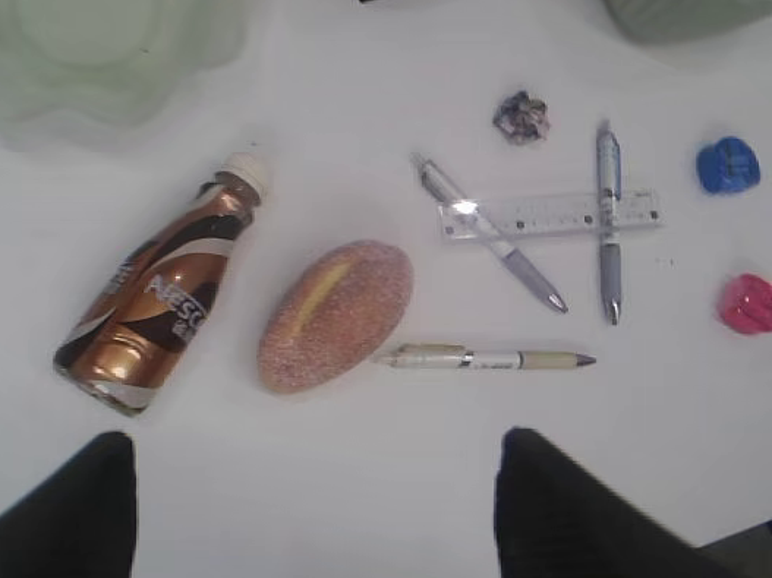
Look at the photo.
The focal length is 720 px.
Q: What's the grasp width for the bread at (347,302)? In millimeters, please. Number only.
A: 57
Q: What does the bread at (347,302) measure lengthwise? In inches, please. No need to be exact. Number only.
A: 4
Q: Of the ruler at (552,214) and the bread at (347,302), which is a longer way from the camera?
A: ruler
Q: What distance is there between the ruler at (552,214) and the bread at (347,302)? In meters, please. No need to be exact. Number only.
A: 0.18
